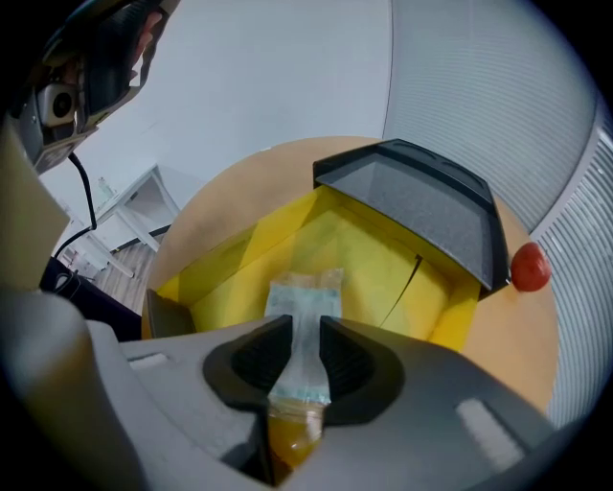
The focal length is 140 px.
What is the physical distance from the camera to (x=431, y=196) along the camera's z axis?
14.5cm

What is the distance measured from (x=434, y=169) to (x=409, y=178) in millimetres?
56

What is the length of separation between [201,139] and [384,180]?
1.13 meters

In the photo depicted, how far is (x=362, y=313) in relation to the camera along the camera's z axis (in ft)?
0.42

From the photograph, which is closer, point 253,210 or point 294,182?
point 253,210

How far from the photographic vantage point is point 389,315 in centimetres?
12.3

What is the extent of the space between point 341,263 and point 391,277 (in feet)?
0.19

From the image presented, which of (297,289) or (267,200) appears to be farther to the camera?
(267,200)

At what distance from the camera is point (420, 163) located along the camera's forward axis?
0.17 metres

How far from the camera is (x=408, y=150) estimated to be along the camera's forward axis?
0.20m

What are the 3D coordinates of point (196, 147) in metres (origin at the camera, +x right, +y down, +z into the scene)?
(-0.742, -0.654, 0.715)

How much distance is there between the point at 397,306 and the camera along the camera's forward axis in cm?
12.6

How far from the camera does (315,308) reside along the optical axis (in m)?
0.13

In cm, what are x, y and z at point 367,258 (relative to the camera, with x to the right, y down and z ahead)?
(6.9, 1.6, 15.9)

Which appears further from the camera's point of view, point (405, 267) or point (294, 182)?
point (294, 182)

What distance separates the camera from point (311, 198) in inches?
6.90

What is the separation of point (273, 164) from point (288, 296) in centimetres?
36.0

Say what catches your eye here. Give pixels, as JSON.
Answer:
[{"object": "grey lid", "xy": [421, 206]}, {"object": "small clear package", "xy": [304, 312]}, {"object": "open yellow container", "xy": [364, 252]}]
